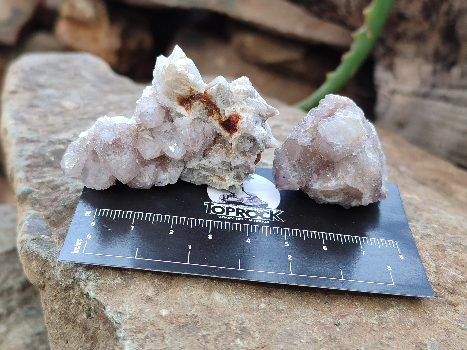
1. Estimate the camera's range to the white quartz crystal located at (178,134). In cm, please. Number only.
16.2
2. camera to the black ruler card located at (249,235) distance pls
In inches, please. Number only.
6.2
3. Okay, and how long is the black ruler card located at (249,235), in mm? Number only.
92
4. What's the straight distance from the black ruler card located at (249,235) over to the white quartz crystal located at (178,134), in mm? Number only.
34
